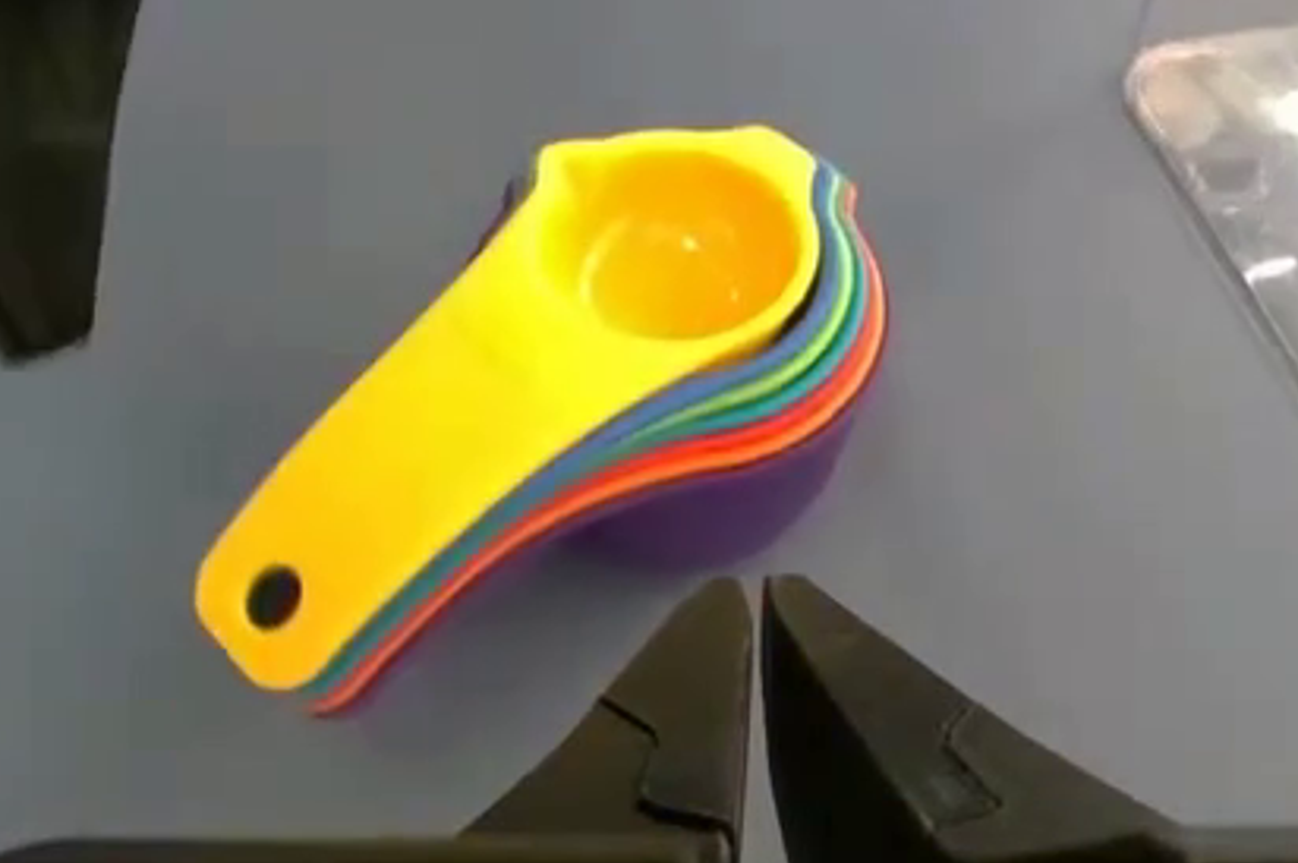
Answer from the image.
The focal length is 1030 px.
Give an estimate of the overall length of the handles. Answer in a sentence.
In real life, the handles is about 68 mm long.
